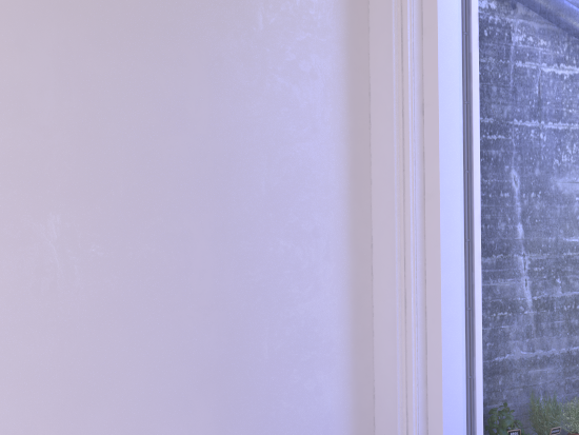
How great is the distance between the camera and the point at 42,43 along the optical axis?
3.19 m

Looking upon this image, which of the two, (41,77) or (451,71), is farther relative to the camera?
(451,71)

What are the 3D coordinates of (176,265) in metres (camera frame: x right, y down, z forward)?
(-0.41, 0.18, 3.44)

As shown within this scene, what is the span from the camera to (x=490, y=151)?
12.4 feet

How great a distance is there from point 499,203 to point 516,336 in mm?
551

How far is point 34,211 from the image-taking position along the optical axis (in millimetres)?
3160

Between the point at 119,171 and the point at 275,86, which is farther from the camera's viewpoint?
the point at 275,86

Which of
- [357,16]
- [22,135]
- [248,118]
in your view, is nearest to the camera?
[22,135]

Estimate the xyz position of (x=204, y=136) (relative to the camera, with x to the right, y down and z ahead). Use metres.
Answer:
(-0.31, -0.30, 3.51)

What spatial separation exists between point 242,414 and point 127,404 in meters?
0.47

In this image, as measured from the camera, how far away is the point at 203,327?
11.5 feet

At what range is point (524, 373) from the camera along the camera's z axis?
3.79m

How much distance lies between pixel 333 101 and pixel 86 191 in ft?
3.65

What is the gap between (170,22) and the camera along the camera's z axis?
344 cm

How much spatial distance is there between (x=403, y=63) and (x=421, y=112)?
0.67 feet

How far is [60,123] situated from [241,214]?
761 mm

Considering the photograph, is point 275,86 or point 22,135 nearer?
point 22,135

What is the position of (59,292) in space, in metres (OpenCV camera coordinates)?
(-0.77, 0.25, 3.20)

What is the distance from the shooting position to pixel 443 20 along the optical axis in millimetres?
3665

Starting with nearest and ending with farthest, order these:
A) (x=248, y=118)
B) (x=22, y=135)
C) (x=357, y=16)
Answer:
(x=22, y=135) → (x=248, y=118) → (x=357, y=16)

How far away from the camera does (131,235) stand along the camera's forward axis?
11.0ft

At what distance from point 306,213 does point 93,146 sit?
0.91 metres

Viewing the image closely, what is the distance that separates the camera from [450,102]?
3.68 metres
